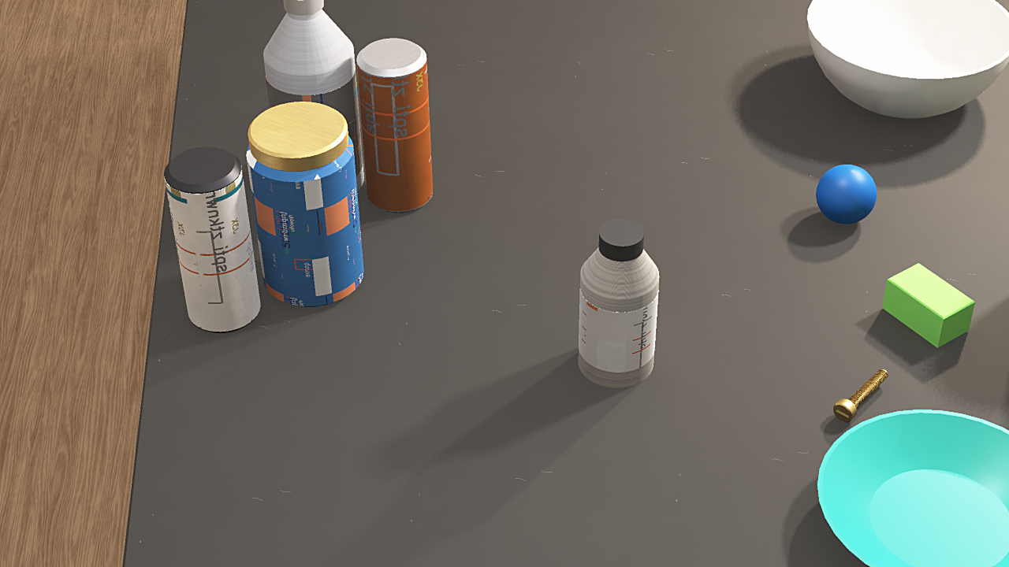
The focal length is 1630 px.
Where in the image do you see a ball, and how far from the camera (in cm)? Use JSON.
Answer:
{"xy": [846, 194], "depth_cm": 124.9}

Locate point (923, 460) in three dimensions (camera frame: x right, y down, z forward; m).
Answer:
(0.276, 0.117, 1.072)

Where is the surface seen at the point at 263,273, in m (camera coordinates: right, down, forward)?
(-0.179, -0.007, 1.210)

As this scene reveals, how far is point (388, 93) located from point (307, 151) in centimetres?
12.2

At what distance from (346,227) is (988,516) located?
0.483 m

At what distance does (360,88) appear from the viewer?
1.237 meters

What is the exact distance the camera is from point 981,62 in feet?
4.636

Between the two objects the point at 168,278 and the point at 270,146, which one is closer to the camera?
the point at 270,146

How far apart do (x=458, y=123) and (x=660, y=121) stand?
173 mm

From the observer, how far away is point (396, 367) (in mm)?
1157

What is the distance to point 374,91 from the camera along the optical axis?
48.22 inches

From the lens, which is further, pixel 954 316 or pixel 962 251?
pixel 962 251

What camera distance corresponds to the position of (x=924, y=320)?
1167 mm

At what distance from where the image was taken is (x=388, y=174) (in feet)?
4.167

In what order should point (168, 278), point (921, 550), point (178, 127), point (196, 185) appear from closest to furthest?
1. point (921, 550)
2. point (196, 185)
3. point (168, 278)
4. point (178, 127)

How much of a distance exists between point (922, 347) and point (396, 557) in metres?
0.415

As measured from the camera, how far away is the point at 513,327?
118.9cm

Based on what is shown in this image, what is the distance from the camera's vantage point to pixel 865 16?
1.458m

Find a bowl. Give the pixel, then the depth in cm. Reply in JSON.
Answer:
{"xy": [910, 51], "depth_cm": 145.7}
